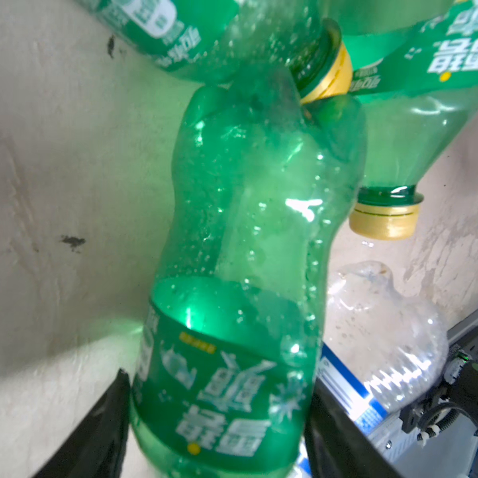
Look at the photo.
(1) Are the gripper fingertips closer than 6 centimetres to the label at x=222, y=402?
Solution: yes
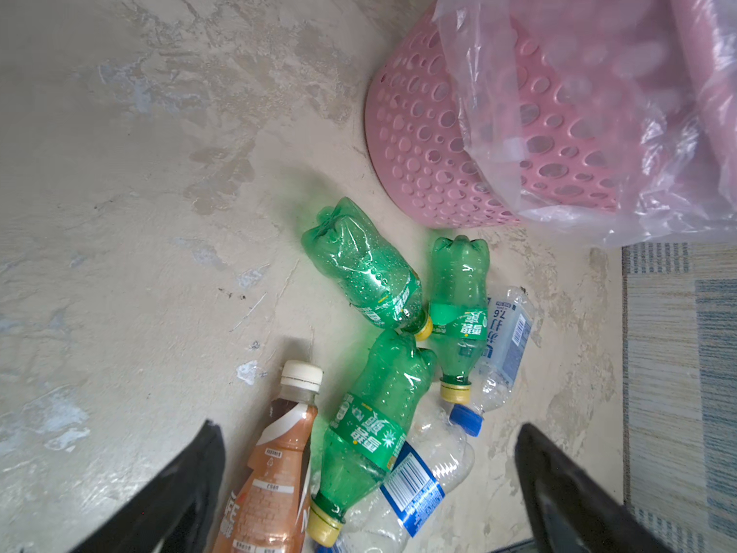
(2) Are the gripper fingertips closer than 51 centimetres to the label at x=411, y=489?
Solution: yes
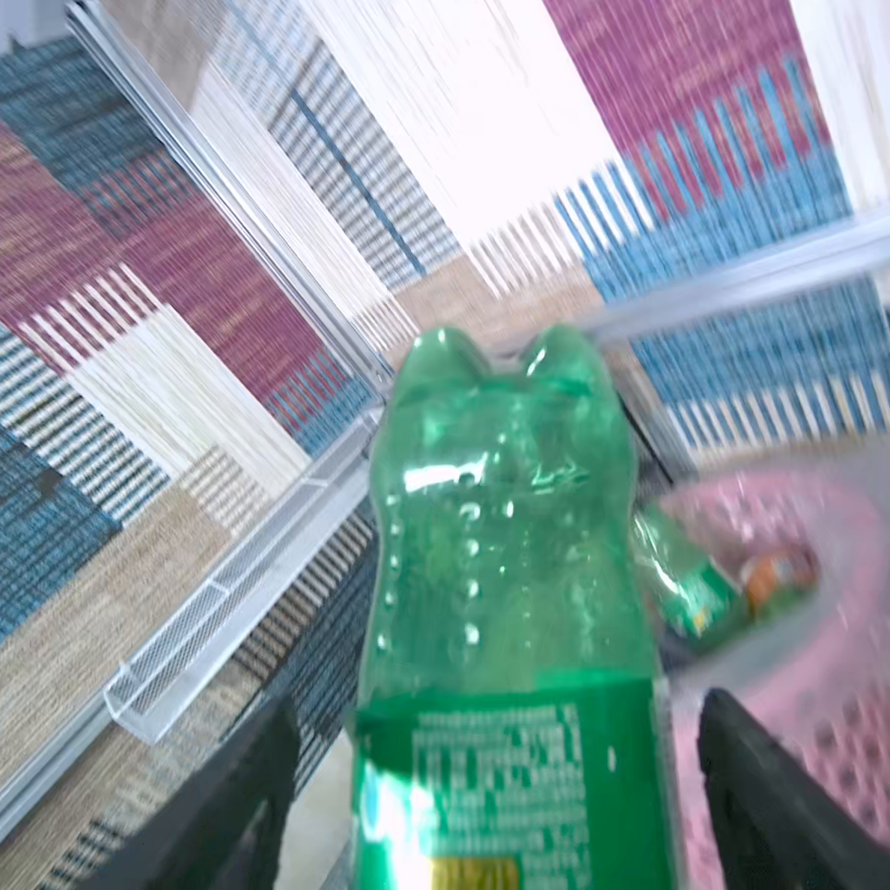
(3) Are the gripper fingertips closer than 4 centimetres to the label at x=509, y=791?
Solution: yes
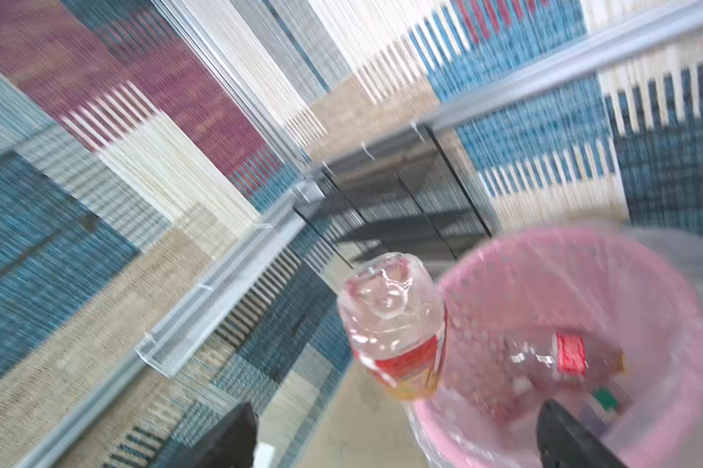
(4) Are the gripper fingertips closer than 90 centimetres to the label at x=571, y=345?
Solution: yes
